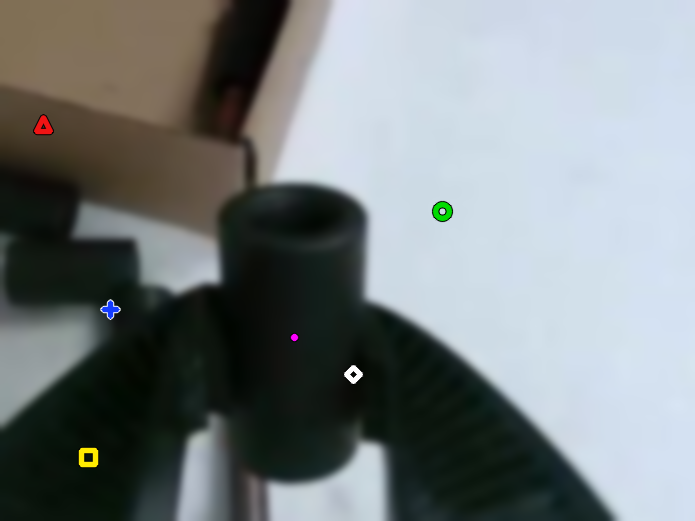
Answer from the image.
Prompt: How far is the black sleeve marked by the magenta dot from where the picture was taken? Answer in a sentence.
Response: The range from the camera to the black sleeve marked by the magenta dot is 4.8 inches.

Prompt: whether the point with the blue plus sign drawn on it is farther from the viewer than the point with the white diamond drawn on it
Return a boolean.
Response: True

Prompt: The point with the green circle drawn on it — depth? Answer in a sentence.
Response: From where the picture was taken, the point with the green circle drawn on it is about 11.1 inches away.

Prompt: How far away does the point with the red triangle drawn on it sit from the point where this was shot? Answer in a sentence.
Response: Looking through the camera, the point with the red triangle drawn on it is about 9.3 inches away.

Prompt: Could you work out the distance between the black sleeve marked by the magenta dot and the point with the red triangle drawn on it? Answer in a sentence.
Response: Taking depth into account, the black sleeve marked by the magenta dot and the point with the red triangle drawn on it are 5.7 inches apart.

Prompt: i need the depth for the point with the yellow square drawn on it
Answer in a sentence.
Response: The picture puts the point with the yellow square drawn on it at a depth of 3.9 inches.

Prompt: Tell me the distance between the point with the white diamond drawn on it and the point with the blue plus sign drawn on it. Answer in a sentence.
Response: The distance from the point with the white diamond drawn on it to the point with the blue plus sign drawn on it is 5.4 inches.

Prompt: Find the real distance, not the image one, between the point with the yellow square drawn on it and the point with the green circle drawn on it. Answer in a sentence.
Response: The estimated distance from the point with the green circle drawn on it to the point with the yellow square drawn on it is 7.7 inches.

